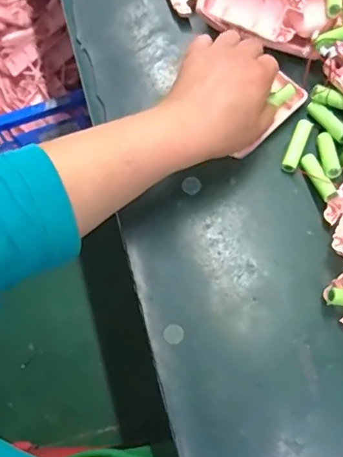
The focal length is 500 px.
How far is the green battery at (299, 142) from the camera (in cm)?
46.4
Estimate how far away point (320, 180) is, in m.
0.436
